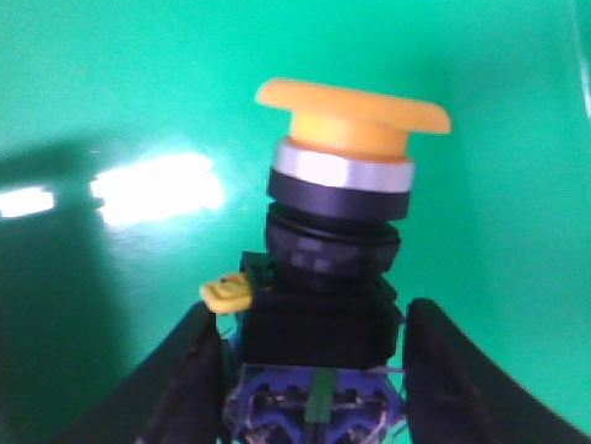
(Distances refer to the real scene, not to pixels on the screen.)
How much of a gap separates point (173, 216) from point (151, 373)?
12.5 cm

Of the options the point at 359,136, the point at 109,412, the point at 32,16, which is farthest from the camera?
the point at 32,16

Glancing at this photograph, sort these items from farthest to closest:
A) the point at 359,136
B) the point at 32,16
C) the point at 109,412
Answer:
the point at 32,16 > the point at 359,136 > the point at 109,412

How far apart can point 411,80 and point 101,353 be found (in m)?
0.143

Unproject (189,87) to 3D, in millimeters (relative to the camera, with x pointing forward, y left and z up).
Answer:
(203, 36, 45)

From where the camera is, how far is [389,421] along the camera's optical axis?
115 mm

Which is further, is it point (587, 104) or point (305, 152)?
point (587, 104)

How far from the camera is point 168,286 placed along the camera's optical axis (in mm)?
212

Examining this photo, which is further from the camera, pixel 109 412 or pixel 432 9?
pixel 432 9

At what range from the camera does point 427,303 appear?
11.3 centimetres

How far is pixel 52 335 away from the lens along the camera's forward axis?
0.210m

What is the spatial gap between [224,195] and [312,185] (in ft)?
0.352

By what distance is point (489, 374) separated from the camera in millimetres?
87

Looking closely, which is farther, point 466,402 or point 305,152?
point 305,152

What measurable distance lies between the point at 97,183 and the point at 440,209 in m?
0.119

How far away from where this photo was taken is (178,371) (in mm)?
88

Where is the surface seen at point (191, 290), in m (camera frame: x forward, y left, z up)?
(0.213, 0.036, -0.023)

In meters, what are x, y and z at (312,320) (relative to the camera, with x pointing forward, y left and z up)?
(0.107, -0.003, -0.017)

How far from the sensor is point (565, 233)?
0.714ft

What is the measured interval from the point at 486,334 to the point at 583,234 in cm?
5.0

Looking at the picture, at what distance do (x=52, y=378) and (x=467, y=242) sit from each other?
15.1 centimetres

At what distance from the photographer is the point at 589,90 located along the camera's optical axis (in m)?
0.209

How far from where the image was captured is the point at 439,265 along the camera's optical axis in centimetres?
21.7
